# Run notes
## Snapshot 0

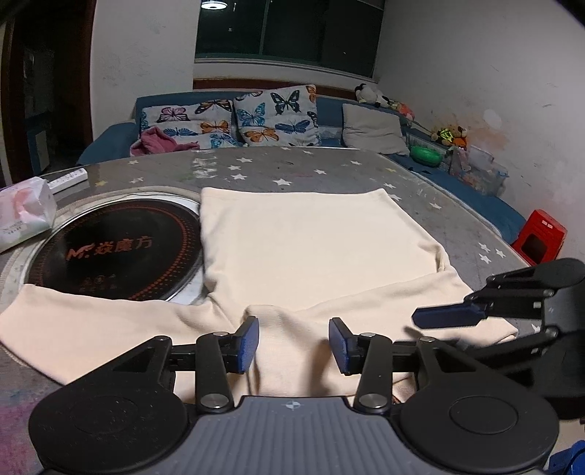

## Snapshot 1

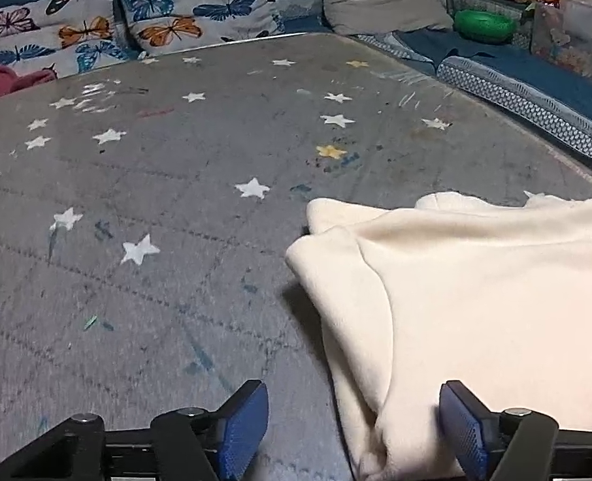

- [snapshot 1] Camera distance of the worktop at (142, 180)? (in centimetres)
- Approximately 32.8 cm.
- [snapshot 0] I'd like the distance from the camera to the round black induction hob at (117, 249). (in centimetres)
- Approximately 25.5 cm.
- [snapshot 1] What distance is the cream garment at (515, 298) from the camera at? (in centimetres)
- Approximately 20.7 cm.
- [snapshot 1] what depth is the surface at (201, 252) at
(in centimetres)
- Approximately 26.5 cm.
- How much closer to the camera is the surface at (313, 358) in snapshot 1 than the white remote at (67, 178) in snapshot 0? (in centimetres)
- 13.9 cm.
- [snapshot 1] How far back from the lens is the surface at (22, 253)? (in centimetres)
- Approximately 26.5 cm.
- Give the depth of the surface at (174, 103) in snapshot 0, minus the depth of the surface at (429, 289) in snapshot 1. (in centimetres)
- 122.1 cm.
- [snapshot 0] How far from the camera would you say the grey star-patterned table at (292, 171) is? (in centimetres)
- Approximately 47.0 cm.
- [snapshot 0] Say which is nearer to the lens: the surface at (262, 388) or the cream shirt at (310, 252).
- The surface at (262, 388).
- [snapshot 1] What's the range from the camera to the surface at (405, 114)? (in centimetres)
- Approximately 42.2 cm.
